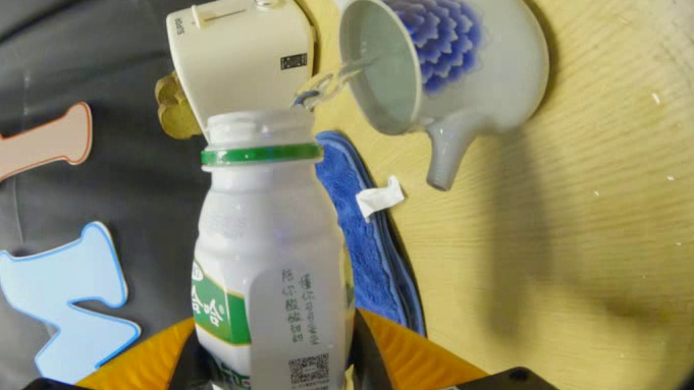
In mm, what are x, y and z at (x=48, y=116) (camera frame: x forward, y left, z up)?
(407, 558, 167)

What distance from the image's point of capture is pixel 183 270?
0.44 metres

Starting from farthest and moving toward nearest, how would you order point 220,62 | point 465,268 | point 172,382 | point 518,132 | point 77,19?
point 77,19
point 220,62
point 465,268
point 518,132
point 172,382

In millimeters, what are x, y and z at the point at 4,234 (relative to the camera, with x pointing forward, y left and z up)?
(359, 643, -107)

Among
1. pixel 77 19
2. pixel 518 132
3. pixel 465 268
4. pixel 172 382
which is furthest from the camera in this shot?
pixel 77 19

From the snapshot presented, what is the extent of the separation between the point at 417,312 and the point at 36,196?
2.134 ft

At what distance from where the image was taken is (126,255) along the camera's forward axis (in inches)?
16.84

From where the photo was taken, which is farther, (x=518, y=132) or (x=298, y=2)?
(x=298, y=2)

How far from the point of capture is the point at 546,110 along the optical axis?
0.404ft

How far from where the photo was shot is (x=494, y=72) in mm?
94

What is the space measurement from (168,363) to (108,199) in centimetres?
49.9

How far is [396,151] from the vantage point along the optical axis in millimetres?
274

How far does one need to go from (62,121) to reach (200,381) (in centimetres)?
62.2

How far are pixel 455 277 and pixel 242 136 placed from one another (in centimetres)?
21.7

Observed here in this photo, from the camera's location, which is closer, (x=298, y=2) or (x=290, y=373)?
(x=290, y=373)

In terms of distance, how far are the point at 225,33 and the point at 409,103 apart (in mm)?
270

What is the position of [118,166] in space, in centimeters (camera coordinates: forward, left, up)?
(45.2, 38.4, 5.2)

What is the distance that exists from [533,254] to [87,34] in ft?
2.35

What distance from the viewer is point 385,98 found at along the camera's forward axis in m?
0.12

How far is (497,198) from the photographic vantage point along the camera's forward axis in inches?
6.96

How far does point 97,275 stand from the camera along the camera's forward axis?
15.76 inches

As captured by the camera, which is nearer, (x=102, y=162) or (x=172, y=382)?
(x=172, y=382)

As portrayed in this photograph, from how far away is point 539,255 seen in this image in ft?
0.50
